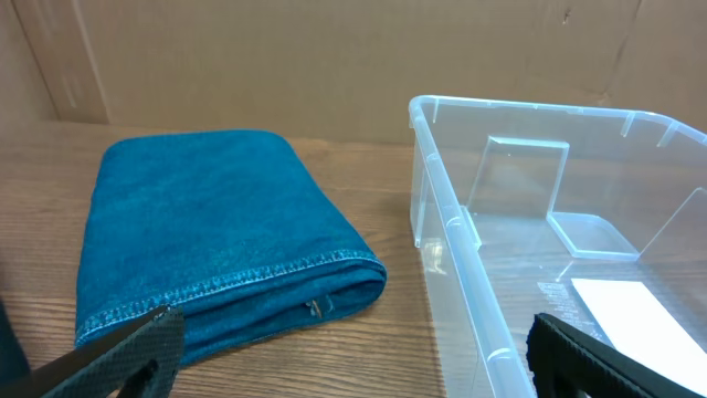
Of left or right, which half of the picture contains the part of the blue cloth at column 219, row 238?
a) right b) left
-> b
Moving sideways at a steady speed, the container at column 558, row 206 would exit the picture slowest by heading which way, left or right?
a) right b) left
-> b
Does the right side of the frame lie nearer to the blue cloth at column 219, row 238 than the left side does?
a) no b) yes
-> a
